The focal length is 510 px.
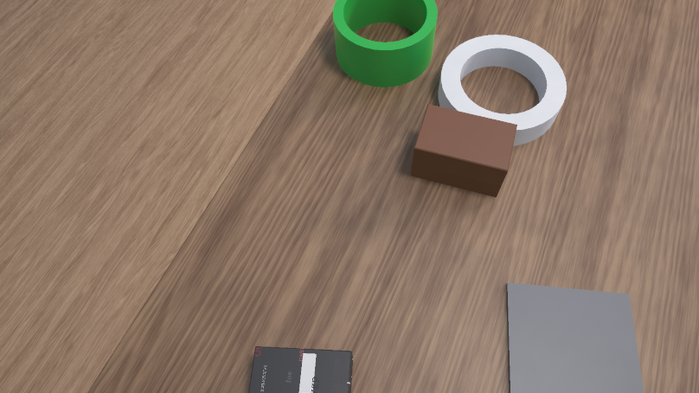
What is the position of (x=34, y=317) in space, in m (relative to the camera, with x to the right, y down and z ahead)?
(-0.754, 0.288, 1.245)

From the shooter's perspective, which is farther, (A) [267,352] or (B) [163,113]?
(B) [163,113]

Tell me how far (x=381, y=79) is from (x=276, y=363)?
0.267m

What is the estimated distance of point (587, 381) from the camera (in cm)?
34.5

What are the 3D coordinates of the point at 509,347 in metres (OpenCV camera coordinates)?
(0.113, 0.107, 0.359)

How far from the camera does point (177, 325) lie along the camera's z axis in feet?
1.250

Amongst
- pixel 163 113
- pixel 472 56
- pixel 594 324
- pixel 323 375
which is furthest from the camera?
pixel 163 113

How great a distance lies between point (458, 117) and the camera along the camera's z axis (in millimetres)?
407

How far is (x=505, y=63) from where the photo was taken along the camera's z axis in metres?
0.482

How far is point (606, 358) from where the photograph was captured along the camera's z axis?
0.352 m

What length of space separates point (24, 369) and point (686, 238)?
132.9cm

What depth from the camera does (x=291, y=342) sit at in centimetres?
37.1

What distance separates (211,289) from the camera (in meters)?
0.393

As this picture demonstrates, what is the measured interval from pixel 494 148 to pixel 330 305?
17.3 centimetres

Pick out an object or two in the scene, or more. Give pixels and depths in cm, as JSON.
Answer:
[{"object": "box", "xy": [463, 150], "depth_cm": 39.2}, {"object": "tile", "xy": [572, 351], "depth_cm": 35.5}]

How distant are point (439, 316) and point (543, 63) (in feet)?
0.813

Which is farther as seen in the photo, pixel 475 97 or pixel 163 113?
pixel 163 113

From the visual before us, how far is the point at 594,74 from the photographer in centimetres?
47.8
